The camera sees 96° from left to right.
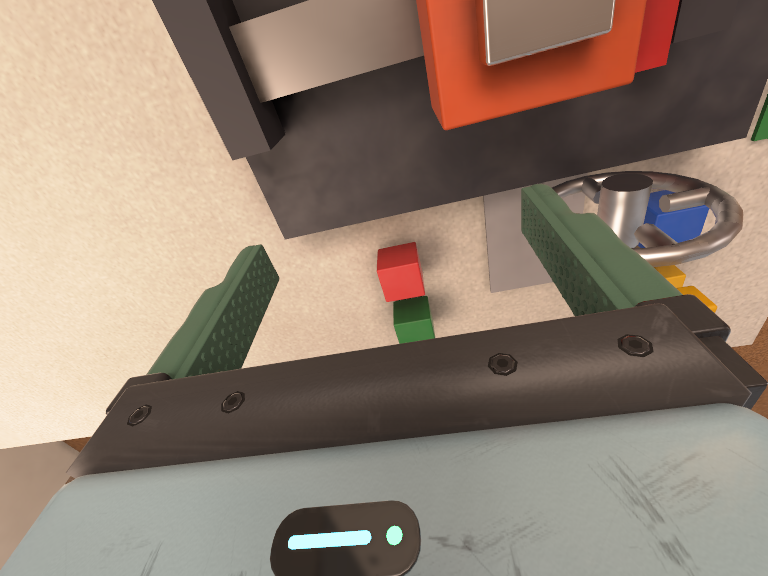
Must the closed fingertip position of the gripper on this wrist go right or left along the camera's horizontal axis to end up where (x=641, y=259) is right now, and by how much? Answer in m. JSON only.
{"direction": "right", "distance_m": 0.064}

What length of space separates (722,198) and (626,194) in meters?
0.058

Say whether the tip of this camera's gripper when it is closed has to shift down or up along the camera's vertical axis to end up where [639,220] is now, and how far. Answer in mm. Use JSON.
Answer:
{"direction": "up", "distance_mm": 22}

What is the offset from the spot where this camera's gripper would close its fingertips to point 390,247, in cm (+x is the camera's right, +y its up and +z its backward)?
(0.5, 2.4, -24.2)

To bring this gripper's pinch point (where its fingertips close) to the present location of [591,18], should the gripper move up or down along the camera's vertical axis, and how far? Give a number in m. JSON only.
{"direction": "up", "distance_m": 0.084}

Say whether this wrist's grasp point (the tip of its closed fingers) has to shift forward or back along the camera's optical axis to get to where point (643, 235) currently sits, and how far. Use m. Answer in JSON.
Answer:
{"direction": "forward", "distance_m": 0.059}

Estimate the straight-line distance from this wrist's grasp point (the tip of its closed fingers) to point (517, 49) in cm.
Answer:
9.3

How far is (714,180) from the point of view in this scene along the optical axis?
0.345 metres

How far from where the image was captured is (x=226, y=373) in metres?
0.073

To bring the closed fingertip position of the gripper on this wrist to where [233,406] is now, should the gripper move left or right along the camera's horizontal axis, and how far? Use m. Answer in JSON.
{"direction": "left", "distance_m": 0.031}

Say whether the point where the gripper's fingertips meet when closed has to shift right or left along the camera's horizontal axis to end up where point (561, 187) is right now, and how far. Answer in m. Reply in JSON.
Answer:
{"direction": "right", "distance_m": 0.140}

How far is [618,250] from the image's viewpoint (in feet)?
0.306

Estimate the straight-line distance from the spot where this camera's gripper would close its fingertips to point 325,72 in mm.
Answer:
152

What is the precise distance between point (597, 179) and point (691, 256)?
0.110 metres

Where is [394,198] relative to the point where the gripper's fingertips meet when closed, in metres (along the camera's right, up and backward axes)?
(0.007, 0.059, -0.161)

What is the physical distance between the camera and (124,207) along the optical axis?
0.370 m

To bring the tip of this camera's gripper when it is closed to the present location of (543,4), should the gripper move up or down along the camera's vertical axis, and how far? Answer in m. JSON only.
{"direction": "up", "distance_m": 0.087}

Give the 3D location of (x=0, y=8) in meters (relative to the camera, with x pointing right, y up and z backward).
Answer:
(-0.300, 0.218, -0.270)

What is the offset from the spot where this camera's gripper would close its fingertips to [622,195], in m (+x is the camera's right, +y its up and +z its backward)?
(0.149, 0.037, -0.069)

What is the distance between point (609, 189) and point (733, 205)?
0.220 feet
